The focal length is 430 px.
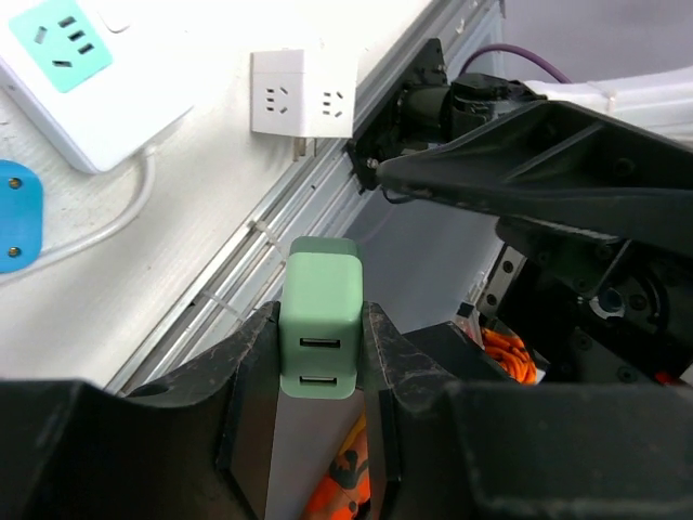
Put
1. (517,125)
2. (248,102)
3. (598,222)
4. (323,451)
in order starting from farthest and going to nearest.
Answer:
1. (323,451)
2. (248,102)
3. (517,125)
4. (598,222)

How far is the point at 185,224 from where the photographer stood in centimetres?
31.3

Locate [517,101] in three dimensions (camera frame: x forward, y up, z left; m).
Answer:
(0.382, 0.147, -0.162)

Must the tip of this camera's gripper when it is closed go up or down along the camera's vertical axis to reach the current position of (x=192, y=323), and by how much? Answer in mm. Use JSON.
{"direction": "down", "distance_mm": 31}

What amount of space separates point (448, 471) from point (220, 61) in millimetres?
326

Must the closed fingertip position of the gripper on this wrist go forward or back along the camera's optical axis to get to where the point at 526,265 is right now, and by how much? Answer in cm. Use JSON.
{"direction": "forward", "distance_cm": 4.5}

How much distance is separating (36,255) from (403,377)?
0.755 ft

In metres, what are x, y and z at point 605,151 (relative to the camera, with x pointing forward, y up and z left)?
(0.142, 0.038, -0.090)

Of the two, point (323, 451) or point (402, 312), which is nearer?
point (323, 451)

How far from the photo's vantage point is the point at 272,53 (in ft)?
0.992

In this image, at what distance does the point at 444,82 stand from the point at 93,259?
0.441m

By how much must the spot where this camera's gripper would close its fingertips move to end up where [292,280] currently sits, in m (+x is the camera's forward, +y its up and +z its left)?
(-0.012, 0.012, 0.009)

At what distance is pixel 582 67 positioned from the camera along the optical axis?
62.2 cm

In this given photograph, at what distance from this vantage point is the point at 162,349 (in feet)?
1.079

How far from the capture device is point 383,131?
463 millimetres

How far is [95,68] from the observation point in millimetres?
214

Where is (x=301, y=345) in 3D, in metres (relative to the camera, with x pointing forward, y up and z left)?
(0.101, -0.019, 0.009)

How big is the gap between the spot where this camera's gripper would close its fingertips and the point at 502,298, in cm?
9.9

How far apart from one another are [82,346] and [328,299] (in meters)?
0.223

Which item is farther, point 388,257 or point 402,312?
point 402,312

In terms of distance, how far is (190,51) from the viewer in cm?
28.1

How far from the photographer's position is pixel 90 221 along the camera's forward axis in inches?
10.23

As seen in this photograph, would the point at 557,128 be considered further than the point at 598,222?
Yes

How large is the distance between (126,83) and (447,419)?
25.4 centimetres

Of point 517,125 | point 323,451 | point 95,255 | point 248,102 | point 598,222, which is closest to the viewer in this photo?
point 598,222

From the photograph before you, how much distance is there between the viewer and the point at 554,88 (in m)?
0.394

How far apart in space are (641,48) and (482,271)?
464 mm
